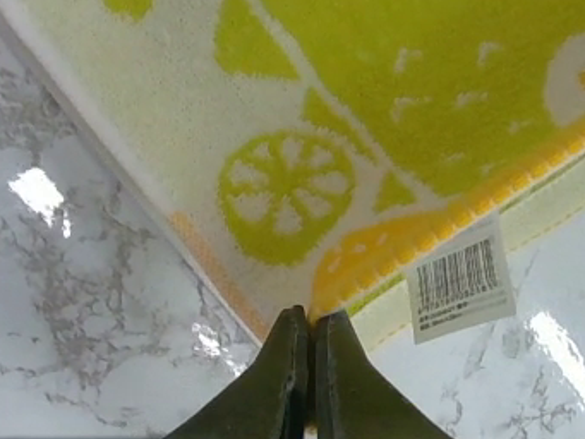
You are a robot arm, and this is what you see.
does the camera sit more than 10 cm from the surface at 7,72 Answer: Yes
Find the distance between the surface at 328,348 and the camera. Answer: 12 cm
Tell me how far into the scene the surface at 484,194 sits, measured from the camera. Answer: 15 cm
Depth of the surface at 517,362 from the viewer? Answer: 24 cm
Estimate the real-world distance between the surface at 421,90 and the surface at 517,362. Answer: 12 cm
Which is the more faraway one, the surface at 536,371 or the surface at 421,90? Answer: The surface at 536,371
